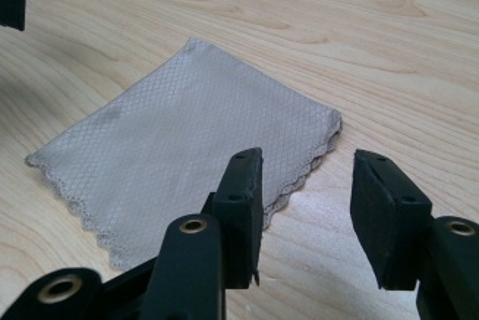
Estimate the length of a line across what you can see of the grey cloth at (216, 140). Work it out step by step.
Real size ≈ 13.2 cm
Opposite edges: (93, 230), (289, 88)
Size in pixels = √((289 - 93)² + (230 - 88)²) = 242 px
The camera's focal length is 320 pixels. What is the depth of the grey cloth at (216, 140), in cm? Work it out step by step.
Depth = focal length × real size / size in pixels = 320 × 13.2 / 242 = 17.5 cm
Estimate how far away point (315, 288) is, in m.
0.13
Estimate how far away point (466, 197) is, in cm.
14.9
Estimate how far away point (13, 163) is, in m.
0.18
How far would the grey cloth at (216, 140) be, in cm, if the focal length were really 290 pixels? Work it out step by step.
Depth = focal length × real size / size in pixels = 290 × 13.2 / 242 = 15.8 cm
